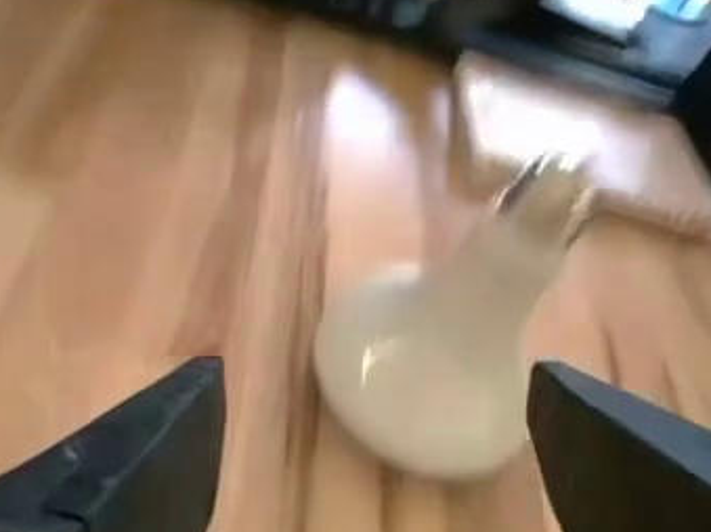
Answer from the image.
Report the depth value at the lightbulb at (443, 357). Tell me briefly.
From the lens, the lightbulb at (443, 357) is about 26.2 cm away.
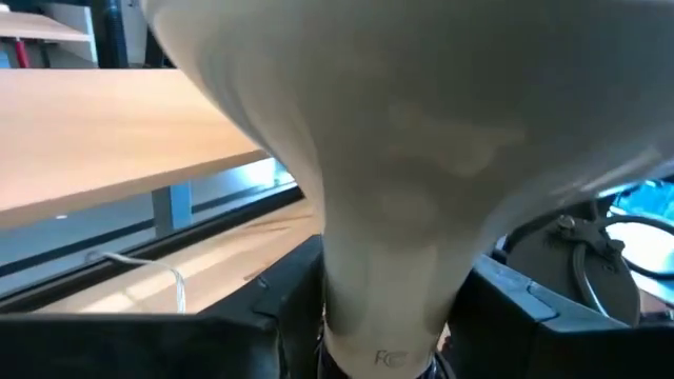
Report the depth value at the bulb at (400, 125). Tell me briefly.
From the lens, the bulb at (400, 125) is about 5.0 cm away.
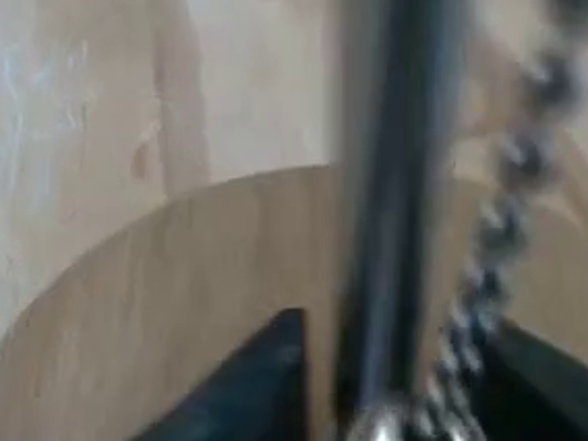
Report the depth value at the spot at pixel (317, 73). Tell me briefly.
From the lens, the spot at pixel (317, 73) is about 24.9 cm away.
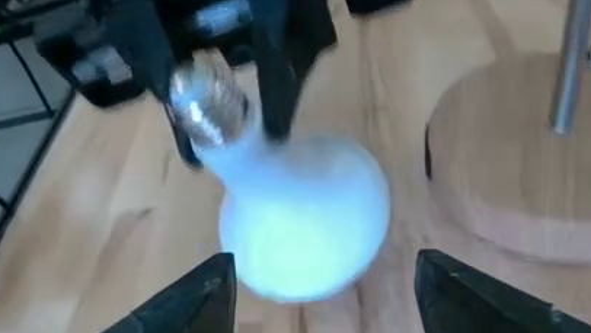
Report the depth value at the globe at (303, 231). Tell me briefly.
From the lens, the globe at (303, 231) is about 18.1 cm away.
